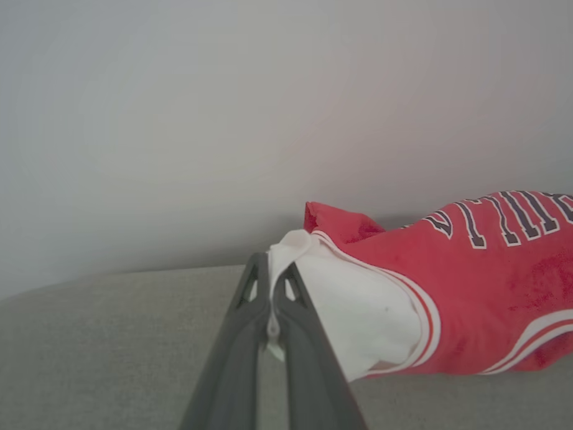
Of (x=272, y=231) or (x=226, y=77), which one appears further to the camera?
(x=272, y=231)

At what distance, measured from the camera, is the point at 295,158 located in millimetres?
291

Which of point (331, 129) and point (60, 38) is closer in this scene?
point (60, 38)

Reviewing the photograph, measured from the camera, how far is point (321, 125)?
0.265 meters

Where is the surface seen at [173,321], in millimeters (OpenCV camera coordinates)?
(-88, 83, 236)

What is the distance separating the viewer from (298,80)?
0.762ft

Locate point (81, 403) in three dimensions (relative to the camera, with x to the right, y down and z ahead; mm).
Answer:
(-140, 129, 200)

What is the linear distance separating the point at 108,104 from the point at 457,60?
0.912 ft

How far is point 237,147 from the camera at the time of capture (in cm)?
27.6

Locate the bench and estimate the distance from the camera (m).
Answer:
[65, 356], 0.220 m

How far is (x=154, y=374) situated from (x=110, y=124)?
19.9 centimetres

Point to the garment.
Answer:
[501, 294]

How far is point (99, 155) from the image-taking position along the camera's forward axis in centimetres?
27.1

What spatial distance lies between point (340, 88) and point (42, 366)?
311 millimetres

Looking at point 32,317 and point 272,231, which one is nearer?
point 32,317

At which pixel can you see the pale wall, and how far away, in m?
(190,118), 0.249 m

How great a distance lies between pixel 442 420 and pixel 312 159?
0.732 feet

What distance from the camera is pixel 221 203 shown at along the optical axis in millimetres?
333

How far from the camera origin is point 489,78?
244mm

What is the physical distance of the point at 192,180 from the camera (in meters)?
0.305
